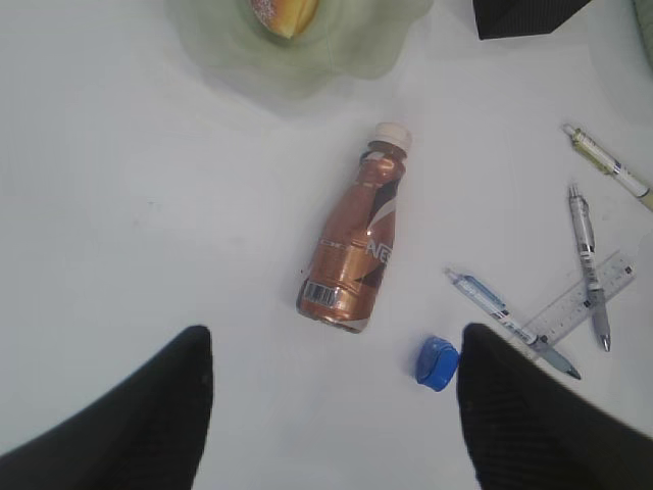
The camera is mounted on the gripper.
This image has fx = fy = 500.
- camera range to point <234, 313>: 40.5 centimeters
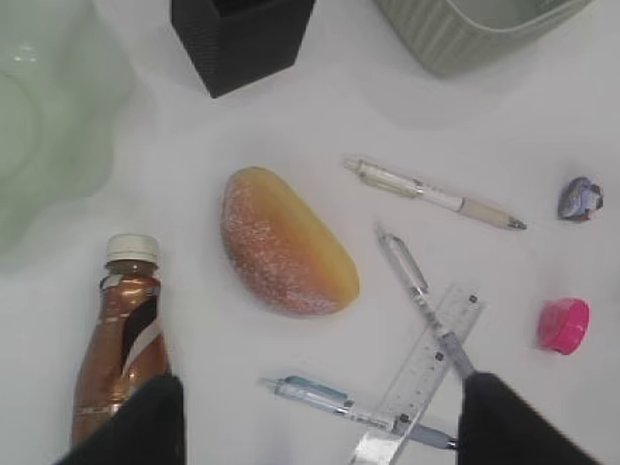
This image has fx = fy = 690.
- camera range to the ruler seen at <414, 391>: 47.7 centimeters
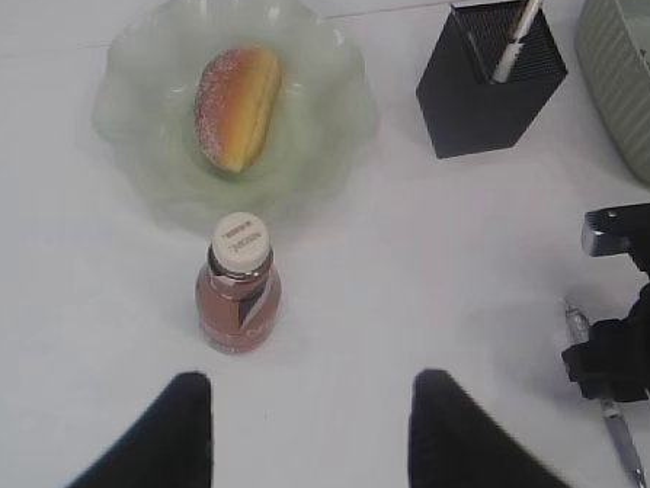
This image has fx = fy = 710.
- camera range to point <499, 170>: 61.9 centimeters
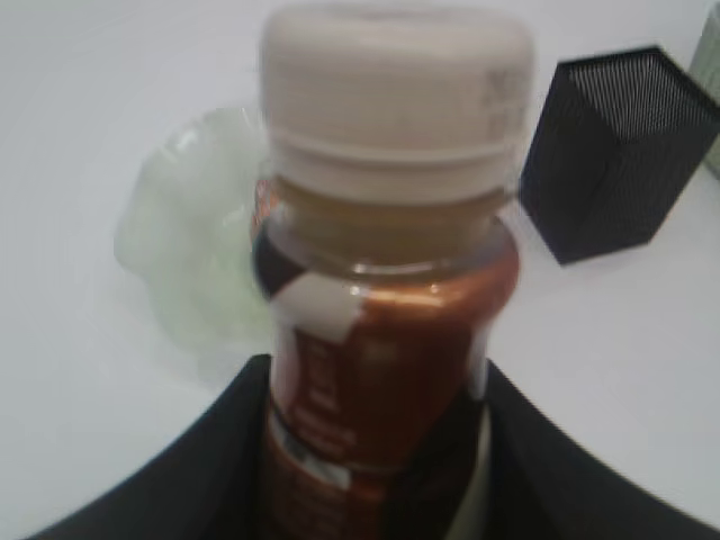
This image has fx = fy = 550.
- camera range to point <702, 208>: 43.1 centimeters
